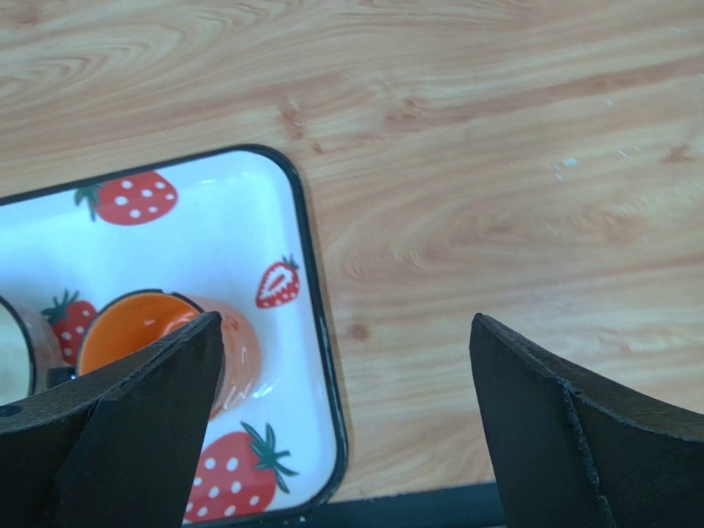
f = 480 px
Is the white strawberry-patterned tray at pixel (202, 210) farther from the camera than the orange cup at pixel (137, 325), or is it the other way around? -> the white strawberry-patterned tray
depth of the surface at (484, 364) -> 5.2 inches
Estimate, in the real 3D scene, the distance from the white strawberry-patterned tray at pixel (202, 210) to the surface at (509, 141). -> 9.3 inches
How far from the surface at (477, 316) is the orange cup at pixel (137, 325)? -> 9.1 inches
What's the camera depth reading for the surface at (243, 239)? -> 14.1 inches
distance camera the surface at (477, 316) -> 6.1 inches
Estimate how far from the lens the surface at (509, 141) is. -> 13.9 inches
